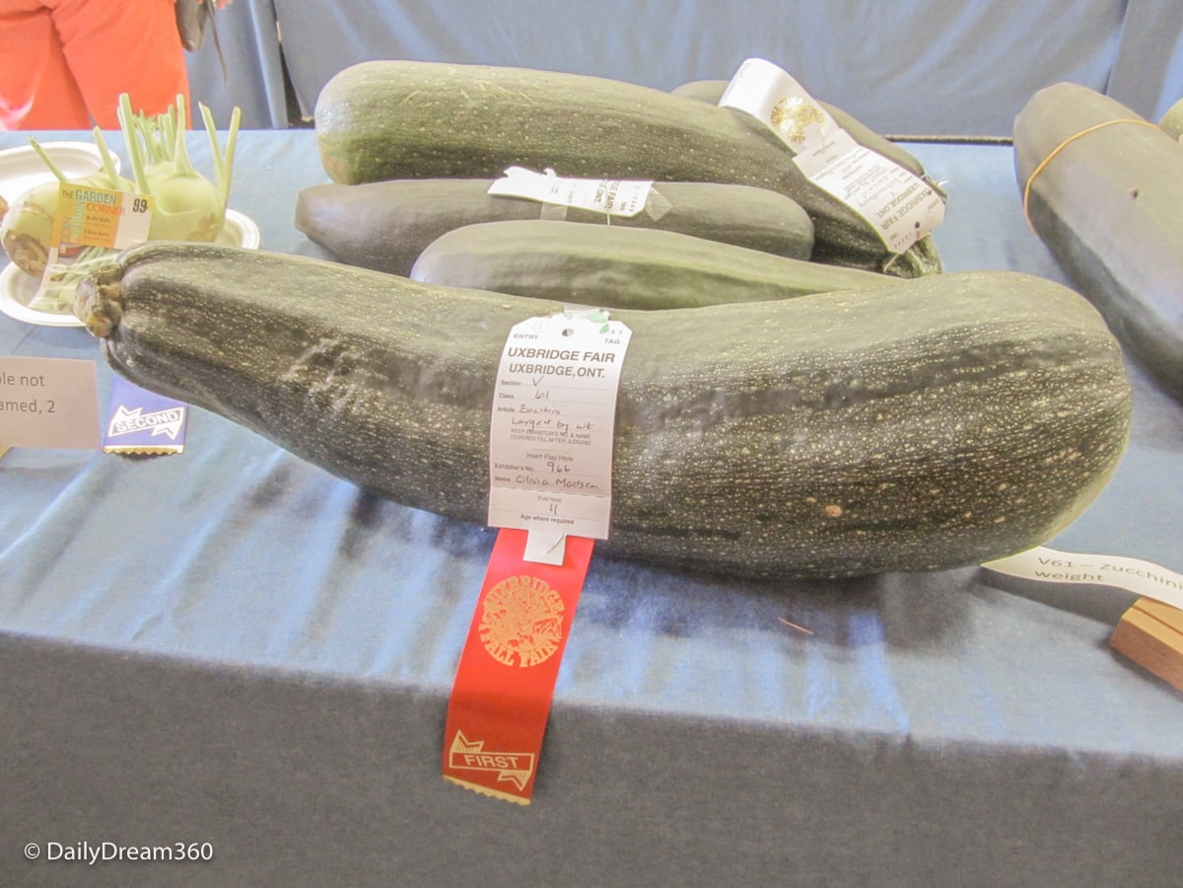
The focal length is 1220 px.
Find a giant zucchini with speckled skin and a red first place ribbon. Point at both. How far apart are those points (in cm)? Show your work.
Giant zucchini with speckled skin: at (692, 401), depth ≈ 62.2 cm
Red first place ribbon: at (510, 668), depth ≈ 63.4 cm
Offset in the image plane ≈ 16.7 cm
Depth offset = 63.4 − 62.2 = 1.2 cm
Straight-line distance = √(offset in the image plane² + depth offset²) = √(16.7² + 1.2²) = 16.7 cm
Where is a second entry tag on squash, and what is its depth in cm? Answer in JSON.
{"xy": [555, 427], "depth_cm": 63.2}
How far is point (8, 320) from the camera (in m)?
0.902
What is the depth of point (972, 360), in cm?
60.3
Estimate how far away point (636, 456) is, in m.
0.627
